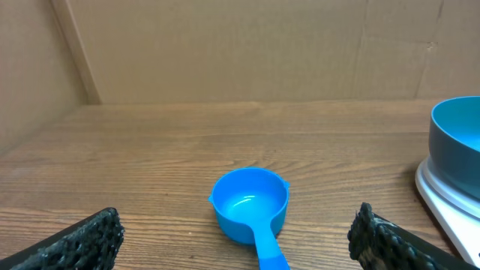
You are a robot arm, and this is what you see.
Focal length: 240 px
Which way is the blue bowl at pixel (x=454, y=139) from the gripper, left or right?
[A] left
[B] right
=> [B]
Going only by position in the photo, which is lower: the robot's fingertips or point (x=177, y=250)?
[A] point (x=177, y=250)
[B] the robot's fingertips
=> [A]
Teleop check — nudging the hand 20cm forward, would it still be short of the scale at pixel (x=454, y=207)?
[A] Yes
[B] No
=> [B]
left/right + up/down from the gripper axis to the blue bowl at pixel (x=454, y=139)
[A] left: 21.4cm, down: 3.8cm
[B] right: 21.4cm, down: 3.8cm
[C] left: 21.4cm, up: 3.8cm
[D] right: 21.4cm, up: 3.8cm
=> [B]
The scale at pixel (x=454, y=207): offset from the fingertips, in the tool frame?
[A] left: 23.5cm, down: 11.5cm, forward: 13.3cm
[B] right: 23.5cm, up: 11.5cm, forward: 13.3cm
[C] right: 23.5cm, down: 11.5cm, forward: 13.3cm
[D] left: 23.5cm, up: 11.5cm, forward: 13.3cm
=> [C]
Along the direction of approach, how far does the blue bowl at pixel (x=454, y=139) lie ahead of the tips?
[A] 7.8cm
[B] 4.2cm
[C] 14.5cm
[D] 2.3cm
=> [C]
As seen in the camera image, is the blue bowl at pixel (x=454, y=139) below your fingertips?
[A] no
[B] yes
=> [A]
